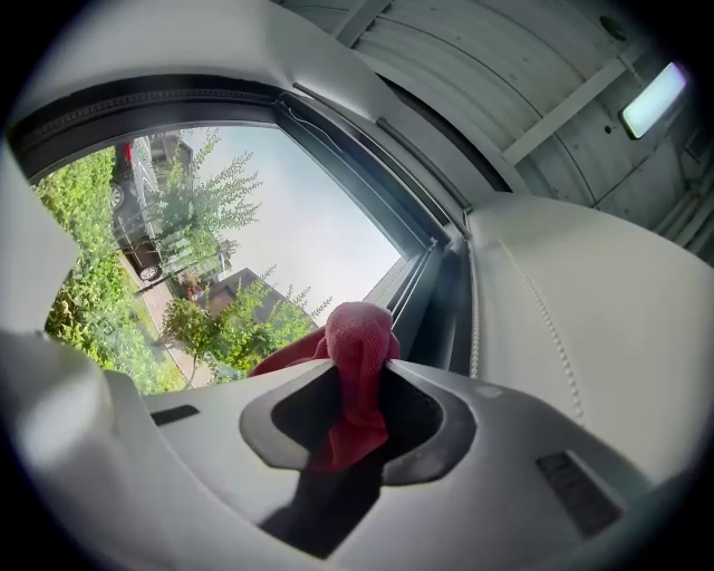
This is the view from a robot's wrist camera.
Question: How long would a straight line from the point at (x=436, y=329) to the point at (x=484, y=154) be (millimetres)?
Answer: 1102 millimeters

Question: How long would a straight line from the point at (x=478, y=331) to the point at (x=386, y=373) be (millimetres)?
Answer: 131 millimeters

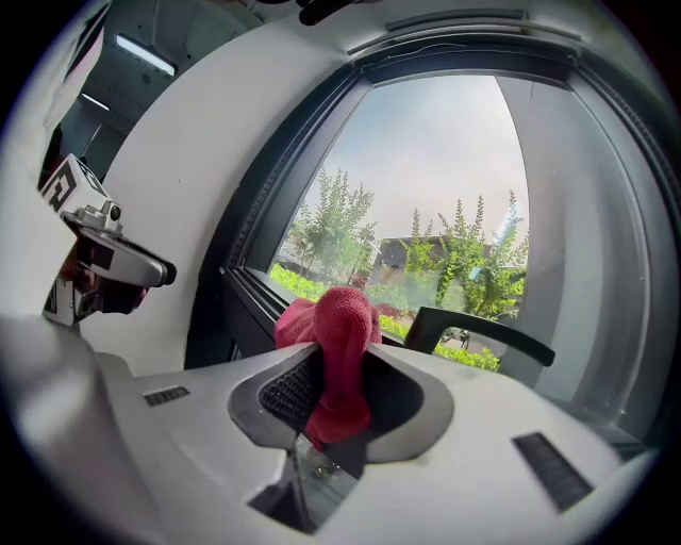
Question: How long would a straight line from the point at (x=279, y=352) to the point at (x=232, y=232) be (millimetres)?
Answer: 302 millimeters

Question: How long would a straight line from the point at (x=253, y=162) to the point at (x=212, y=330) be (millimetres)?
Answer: 384 millimeters

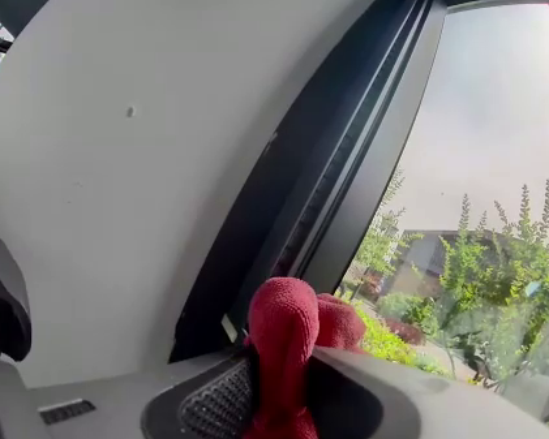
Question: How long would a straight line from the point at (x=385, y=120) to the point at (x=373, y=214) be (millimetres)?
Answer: 100 millimeters

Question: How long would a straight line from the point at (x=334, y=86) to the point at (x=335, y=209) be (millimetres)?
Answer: 130 millimeters

